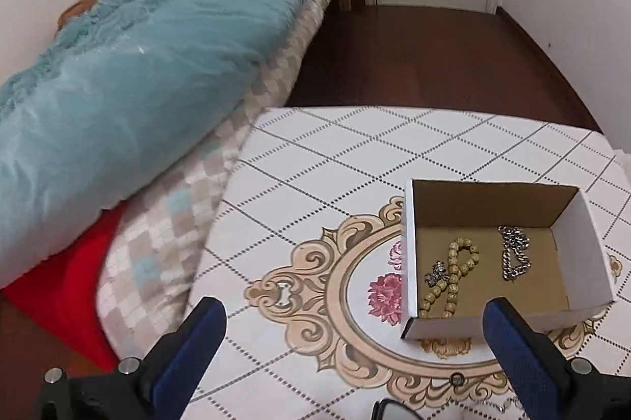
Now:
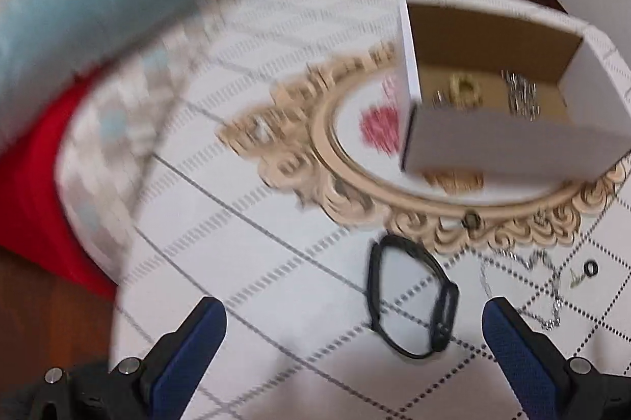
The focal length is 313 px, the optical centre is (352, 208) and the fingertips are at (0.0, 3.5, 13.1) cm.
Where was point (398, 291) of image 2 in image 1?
out of view
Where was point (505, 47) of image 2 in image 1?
[502, 205]
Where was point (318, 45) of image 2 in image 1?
[331, 202]
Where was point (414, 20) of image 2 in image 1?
[417, 195]
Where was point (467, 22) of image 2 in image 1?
[466, 193]
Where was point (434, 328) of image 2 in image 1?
out of view
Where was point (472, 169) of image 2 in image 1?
[461, 337]
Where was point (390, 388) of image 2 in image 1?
out of view
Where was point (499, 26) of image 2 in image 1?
[496, 193]
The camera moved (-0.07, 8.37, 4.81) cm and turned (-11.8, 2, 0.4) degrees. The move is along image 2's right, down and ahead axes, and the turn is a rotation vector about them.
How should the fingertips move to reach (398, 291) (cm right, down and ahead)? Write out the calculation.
In image 1: out of view, so can't triangulate
Depth ≈ 18.3 cm
Right of the camera ≈ 2.8 cm
Down from the camera ≈ 5.1 cm
From the fingertips = (right, down, depth) - fingertips = (2.8, 5.1, 18.3) - (0.0, 3.5, 13.1) = (2.8, 1.6, 5.2) cm
Between the fingers? no
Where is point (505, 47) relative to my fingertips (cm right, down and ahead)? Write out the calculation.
In image 1: (502, 205)
Lens distortion: too large to triangulate
Depth ≈ 22.6 cm
Right of the camera ≈ 13.5 cm
Down from the camera ≈ -14.2 cm
From the fingertips = (right, down, depth) - fingertips = (13.5, -14.2, 22.6) - (0.0, 3.5, 13.1) = (13.5, -17.7, 9.5) cm
Between the fingers? no
